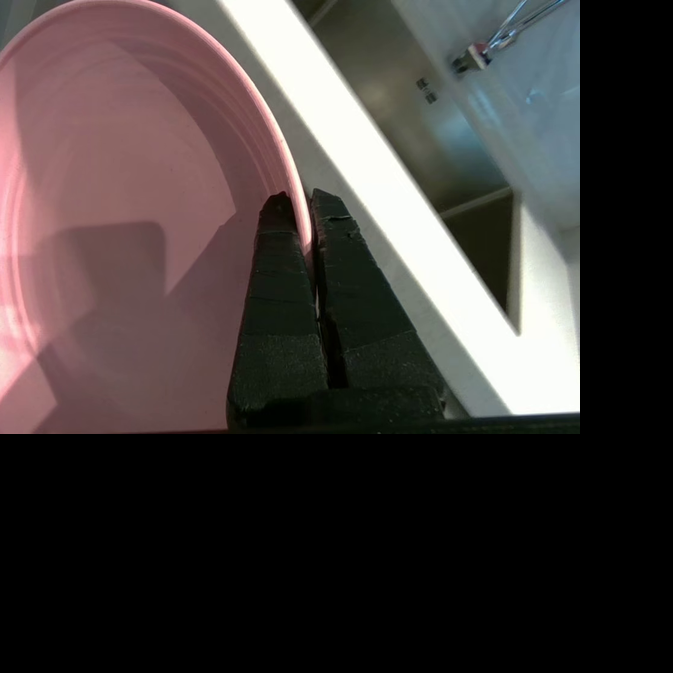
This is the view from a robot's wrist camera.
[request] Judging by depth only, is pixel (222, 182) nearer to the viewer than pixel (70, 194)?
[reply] yes
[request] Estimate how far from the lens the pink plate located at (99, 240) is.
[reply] 20.1 centimeters
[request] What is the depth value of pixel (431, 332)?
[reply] 35.8 centimeters
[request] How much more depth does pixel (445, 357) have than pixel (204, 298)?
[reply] 18.8 centimeters
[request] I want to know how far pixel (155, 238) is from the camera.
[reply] 18.7 centimeters
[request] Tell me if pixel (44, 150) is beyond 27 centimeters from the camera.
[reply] no
